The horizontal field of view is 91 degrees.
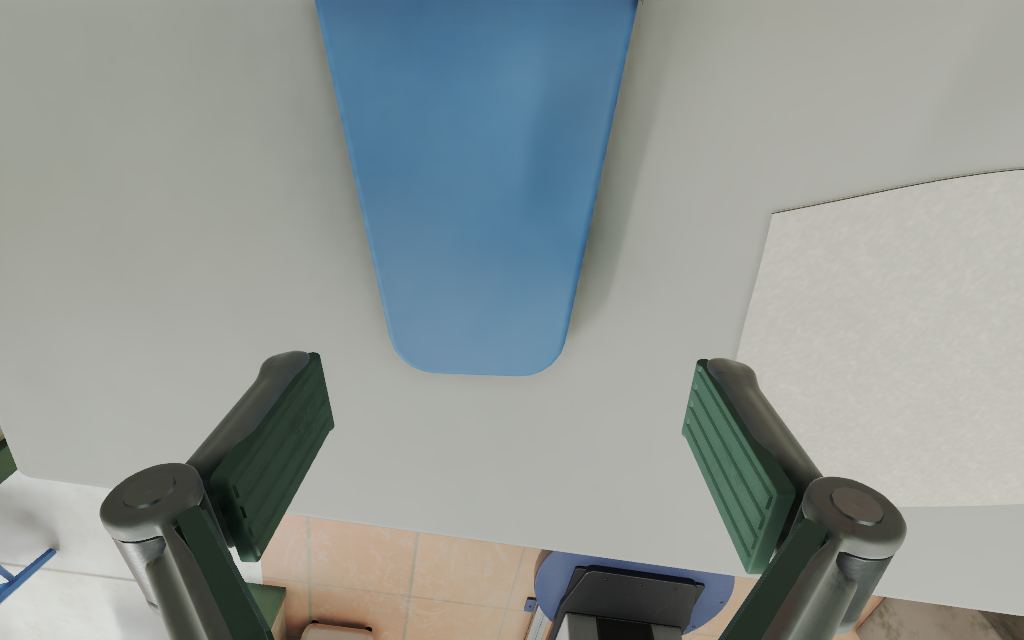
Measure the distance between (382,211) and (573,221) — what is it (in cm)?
6.3

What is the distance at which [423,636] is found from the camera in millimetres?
1621

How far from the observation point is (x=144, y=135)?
0.171 meters

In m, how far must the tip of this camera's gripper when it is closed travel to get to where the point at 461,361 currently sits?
0.060

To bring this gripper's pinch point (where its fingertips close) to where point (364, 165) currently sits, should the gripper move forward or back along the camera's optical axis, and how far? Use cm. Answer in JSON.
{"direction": "forward", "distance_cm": 2.3}

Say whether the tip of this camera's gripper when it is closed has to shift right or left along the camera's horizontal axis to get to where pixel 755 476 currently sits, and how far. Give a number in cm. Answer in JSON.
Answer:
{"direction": "right", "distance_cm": 4.8}

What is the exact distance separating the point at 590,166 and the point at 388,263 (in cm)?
7.5

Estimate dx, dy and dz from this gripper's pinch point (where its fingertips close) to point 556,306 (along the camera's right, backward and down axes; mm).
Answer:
(17, -45, -24)

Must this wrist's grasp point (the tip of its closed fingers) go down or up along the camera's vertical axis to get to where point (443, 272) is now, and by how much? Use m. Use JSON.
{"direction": "up", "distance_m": 0.036}

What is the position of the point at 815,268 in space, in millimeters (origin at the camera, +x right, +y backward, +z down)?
(113, -187, -19)

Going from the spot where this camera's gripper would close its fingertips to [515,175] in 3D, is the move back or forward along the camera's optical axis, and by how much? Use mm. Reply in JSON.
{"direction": "forward", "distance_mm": 23}

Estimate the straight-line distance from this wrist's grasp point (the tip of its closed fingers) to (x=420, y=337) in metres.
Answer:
0.064

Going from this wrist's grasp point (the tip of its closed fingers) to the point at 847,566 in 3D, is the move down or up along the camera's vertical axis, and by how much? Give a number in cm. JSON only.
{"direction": "down", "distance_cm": 2.2}

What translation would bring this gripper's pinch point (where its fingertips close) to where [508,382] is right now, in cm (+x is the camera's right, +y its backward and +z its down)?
(0.0, -8.1, 0.8)

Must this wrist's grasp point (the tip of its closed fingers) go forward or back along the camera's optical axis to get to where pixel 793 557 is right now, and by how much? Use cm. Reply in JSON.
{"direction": "back", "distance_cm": 5.7}

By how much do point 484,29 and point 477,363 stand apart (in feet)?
0.366

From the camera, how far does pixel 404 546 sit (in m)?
1.411

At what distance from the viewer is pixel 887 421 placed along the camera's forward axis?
221mm

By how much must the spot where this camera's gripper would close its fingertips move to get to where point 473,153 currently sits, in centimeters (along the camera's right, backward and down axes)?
(-1.1, -2.0, -7.1)

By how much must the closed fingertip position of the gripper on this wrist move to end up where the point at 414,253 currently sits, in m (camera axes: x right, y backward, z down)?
(-0.032, -0.037, -0.042)
